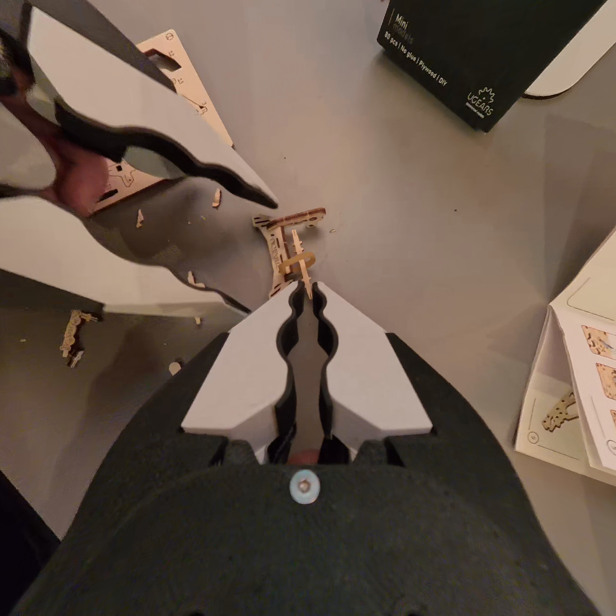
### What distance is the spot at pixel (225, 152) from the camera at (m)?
0.119

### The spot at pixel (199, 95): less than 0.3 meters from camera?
Yes

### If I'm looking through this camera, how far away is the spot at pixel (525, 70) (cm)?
13.0

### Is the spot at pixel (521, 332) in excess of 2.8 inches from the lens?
Yes

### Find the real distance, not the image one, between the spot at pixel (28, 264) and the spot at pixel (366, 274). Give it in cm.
14.8

